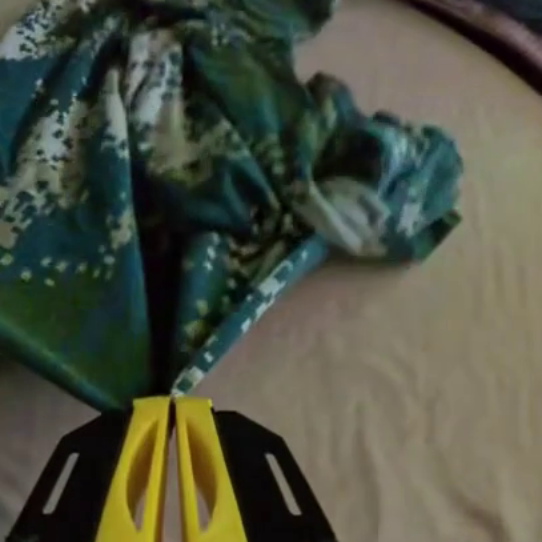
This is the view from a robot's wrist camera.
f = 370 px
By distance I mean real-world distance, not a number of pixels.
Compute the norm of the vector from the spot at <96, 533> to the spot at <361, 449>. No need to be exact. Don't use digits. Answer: Nineteen centimetres
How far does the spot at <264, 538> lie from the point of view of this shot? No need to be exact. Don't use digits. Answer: Six centimetres
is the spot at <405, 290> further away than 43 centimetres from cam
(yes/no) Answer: No
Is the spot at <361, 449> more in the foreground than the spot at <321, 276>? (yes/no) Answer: Yes
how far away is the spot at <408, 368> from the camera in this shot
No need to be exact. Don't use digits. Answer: Twenty-four centimetres
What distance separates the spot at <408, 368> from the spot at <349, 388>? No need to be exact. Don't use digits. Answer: Four centimetres
